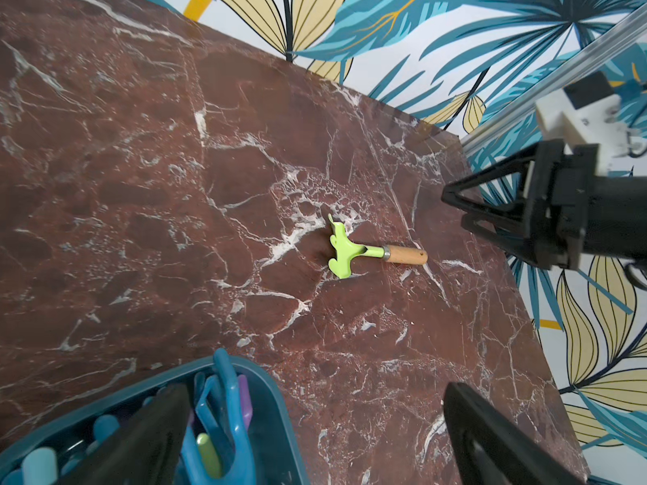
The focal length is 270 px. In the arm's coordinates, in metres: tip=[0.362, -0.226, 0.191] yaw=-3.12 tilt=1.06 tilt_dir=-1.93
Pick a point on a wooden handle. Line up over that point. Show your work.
Wooden handle: at (401, 255)
Spot straight below the gripper: (227, 393)
Error right in the picture ~ 0.239 m
Error up in the picture ~ 0.164 m
Picture right, in the arm's axes = (cos(yaw), sin(yaw)) = (cos(-3.12), sin(-3.12)) = (-1.000, -0.022)
Picture up, in the arm's axes = (-sin(yaw), cos(yaw)) = (0.022, -1.000)
Move = error right * picture right + error up * picture up = 0.239 * (-1.000, -0.022) + 0.164 * (0.022, -1.000) = (-0.235, -0.169) m
Goal = tip + move = (0.362, -0.226) + (-0.235, -0.169) = (0.127, -0.395) m
Distance to move = sqrt((-0.235)**2 + (-0.169)**2) = 0.289 m
Lined up before the move (within 0.02 m)? 0.289 >= 0.02, so no
